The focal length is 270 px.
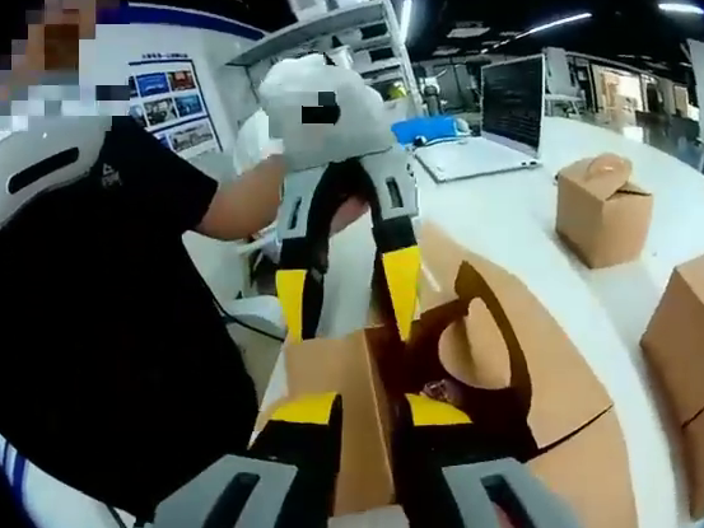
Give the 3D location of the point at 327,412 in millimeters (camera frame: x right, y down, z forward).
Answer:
(-10, 56, 90)

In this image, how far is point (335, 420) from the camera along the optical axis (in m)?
0.094

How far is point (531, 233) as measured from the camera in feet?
1.042

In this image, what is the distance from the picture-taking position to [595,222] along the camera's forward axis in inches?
7.28

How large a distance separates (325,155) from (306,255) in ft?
0.246

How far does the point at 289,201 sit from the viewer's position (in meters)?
0.194

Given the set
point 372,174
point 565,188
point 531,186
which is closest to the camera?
point 372,174

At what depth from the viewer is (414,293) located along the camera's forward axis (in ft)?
0.496

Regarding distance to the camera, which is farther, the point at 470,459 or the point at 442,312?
the point at 442,312

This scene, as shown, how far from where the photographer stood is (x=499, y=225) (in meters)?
0.374

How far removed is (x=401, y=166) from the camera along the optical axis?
0.589 ft

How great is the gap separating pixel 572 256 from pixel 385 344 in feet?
0.860

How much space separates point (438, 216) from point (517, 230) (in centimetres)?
18.5

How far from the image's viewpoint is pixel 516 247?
1.015ft

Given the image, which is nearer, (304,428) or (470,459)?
(470,459)

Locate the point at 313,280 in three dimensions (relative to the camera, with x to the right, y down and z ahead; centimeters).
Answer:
(-2.7, 1.2, 19.0)

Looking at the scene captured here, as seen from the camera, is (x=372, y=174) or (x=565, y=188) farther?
(x=565, y=188)

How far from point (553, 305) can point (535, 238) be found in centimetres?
13.7

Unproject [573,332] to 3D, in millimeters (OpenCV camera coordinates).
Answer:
(191, 59, 168)

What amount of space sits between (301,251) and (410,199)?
0.083 metres

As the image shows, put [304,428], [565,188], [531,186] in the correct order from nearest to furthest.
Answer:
[304,428], [565,188], [531,186]

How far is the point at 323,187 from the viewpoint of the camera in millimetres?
194

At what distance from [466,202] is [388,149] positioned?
1.261 ft
